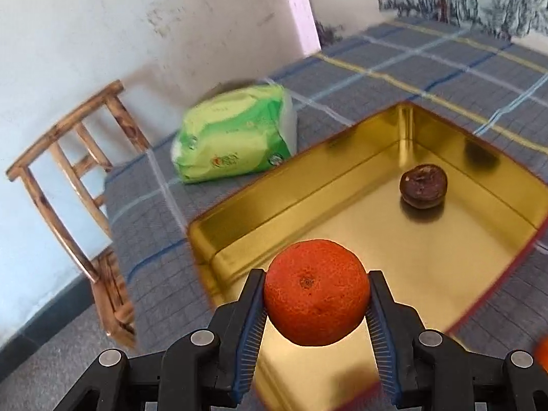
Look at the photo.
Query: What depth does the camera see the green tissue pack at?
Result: roughly 310 millimetres
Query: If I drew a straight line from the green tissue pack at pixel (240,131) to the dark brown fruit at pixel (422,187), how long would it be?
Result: roughly 184 millimetres
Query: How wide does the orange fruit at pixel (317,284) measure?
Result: roughly 36 millimetres
